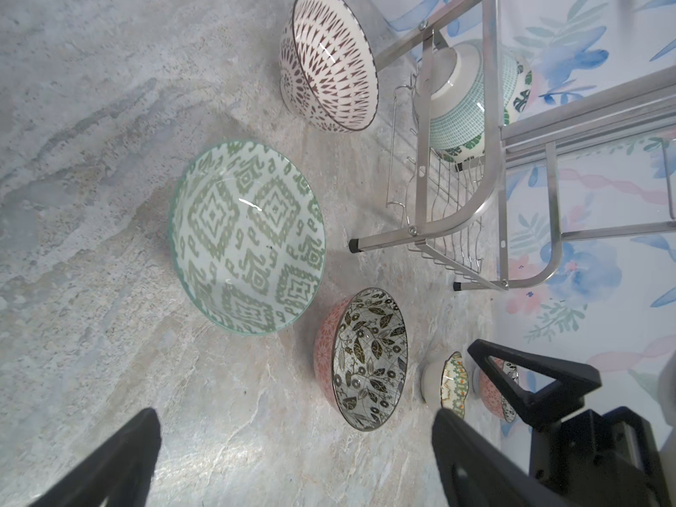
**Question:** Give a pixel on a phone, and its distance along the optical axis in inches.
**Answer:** I don't see any phone in this image.

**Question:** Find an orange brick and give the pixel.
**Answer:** No orange brick in view, so I can't say.

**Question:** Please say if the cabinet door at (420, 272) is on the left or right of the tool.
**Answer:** I'd need a view that shows the cabinet door, and this one doesn't.

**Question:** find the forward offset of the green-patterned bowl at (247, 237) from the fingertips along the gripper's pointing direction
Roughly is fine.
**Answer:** 6 inches.

